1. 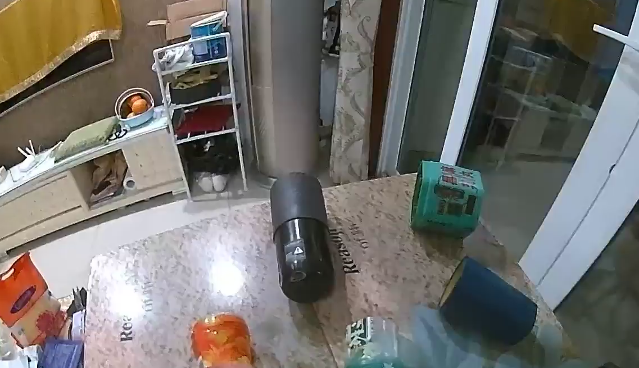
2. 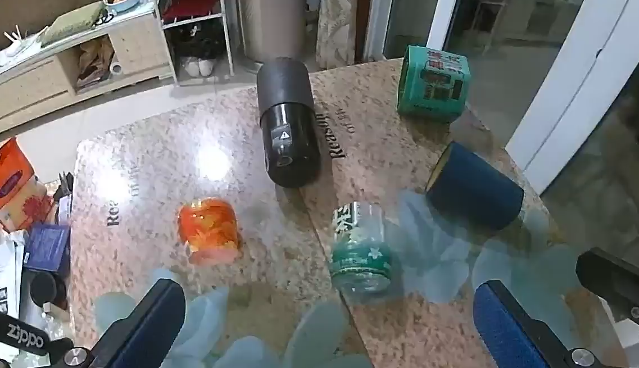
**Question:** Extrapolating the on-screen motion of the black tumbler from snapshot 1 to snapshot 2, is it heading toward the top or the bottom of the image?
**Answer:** The top

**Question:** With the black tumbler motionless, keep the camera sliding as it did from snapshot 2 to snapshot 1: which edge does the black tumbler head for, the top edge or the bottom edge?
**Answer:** The bottom edge

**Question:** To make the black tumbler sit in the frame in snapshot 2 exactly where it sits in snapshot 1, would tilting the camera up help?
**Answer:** Yes

